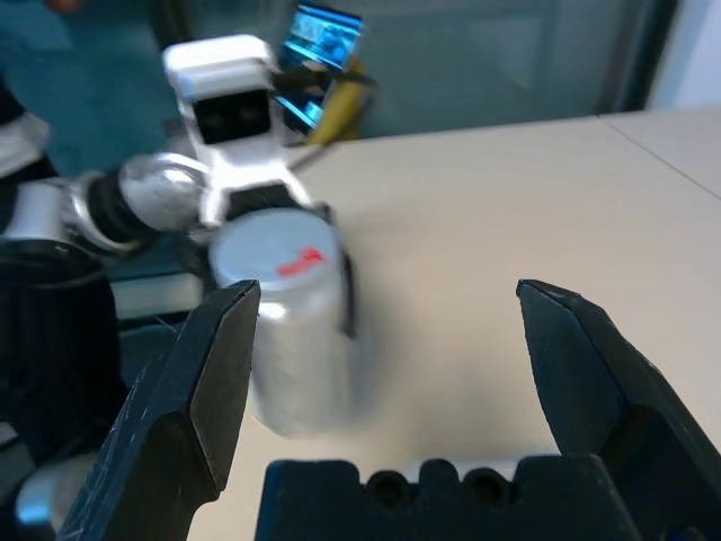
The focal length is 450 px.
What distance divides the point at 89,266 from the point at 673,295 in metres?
0.526

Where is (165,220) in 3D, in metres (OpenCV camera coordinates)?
(-0.140, -0.035, 0.338)

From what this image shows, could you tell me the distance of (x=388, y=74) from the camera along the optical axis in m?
1.358

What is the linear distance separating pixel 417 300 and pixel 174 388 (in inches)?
14.71

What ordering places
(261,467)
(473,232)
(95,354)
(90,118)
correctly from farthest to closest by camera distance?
(90,118)
(95,354)
(473,232)
(261,467)

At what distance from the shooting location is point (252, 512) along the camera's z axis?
287 millimetres

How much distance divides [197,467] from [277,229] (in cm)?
13.6

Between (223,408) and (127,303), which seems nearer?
(223,408)

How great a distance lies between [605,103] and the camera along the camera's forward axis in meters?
1.521

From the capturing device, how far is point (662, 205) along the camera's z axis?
0.545 m

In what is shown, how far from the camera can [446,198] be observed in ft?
1.963

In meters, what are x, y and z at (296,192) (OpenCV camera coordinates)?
(-0.033, -0.046, 0.279)

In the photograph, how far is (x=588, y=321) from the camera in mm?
95

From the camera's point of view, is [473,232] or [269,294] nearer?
[269,294]

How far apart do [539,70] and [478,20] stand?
0.896ft

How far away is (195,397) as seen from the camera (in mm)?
79

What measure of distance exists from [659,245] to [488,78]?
42.88 inches

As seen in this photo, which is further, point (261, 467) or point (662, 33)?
point (662, 33)

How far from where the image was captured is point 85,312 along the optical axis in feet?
3.096

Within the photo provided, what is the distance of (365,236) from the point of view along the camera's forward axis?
0.539 meters

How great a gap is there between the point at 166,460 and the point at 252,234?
13.8cm

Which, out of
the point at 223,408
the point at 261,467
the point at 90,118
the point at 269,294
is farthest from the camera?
the point at 90,118

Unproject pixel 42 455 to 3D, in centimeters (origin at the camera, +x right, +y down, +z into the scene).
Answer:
(-69.6, 43.1, 100.4)
